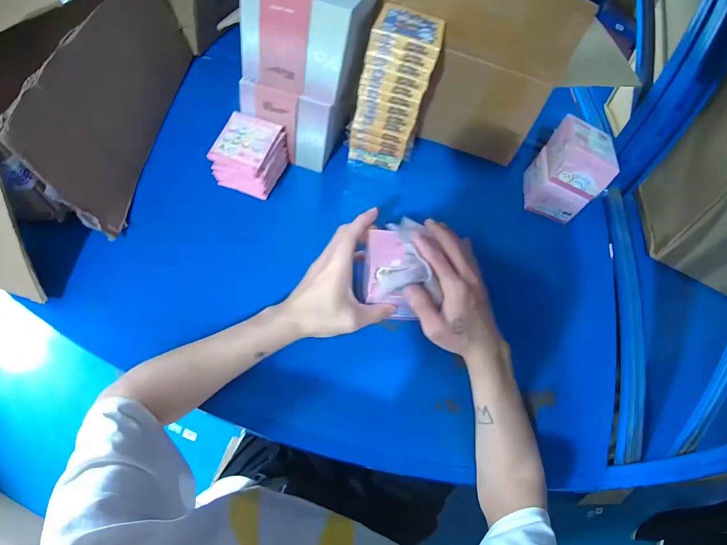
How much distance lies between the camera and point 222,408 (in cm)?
37.5

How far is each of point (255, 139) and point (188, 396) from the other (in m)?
0.324

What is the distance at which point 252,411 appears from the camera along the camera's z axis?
0.376 metres

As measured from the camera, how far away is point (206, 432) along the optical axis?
1.223 m

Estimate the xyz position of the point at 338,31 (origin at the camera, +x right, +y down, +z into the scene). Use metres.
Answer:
(-0.019, -0.244, 0.318)

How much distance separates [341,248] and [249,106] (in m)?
0.243

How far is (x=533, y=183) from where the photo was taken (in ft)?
1.826

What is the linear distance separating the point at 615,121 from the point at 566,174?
1.632ft

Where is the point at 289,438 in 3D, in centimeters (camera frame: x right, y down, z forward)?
(-7.6, 18.9, 38.1)

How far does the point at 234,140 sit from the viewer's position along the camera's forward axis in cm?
43.8

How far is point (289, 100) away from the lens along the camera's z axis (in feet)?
1.383

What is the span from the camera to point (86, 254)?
15.93 inches

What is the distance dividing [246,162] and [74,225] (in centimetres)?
26.1

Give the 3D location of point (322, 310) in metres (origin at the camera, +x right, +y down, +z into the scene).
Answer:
(-0.041, 0.039, 0.380)

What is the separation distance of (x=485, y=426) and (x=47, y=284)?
56.2 centimetres

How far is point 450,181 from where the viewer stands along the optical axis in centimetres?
58.6

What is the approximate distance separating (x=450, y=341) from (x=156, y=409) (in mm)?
313

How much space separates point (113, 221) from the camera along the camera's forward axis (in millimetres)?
413
